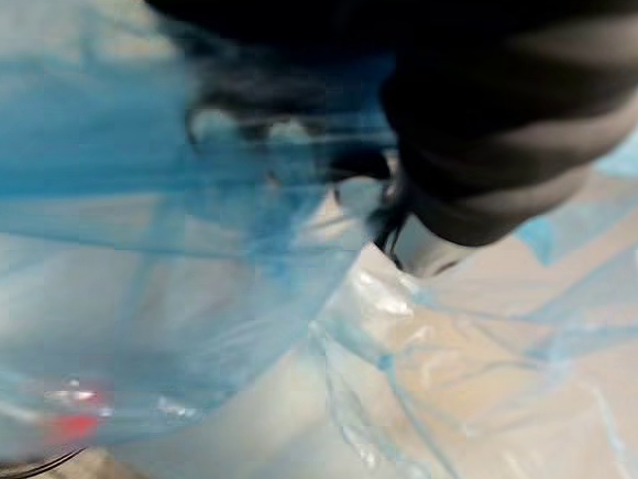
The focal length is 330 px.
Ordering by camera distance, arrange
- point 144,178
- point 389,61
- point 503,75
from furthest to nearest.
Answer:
point 144,178, point 389,61, point 503,75

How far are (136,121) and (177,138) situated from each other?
18mm

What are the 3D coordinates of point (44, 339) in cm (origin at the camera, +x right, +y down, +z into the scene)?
(-12.4, 4.5, 15.6)

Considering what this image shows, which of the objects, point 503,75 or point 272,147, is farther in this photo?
point 272,147

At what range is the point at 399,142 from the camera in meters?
0.092

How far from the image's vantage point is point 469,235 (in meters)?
0.109

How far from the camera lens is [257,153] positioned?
0.479 ft

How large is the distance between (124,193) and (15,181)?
40mm

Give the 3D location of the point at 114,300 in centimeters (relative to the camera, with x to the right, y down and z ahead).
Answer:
(-9.7, 2.9, 16.3)

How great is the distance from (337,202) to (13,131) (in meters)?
0.134

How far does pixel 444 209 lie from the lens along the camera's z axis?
0.098m

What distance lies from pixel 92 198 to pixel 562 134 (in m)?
0.173

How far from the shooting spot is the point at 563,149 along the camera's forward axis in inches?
2.59

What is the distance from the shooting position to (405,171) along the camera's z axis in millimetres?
102

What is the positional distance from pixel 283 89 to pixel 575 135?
0.337 feet

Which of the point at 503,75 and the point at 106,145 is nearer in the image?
the point at 503,75

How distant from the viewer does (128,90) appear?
0.148m

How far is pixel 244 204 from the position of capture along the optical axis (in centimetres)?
15.9

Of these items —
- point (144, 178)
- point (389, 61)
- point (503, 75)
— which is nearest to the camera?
point (503, 75)

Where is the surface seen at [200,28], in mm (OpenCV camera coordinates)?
(-29, -53, 85)

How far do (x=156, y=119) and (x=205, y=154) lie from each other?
0.083ft

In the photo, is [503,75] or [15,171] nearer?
[503,75]

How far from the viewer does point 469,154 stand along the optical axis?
0.073 meters
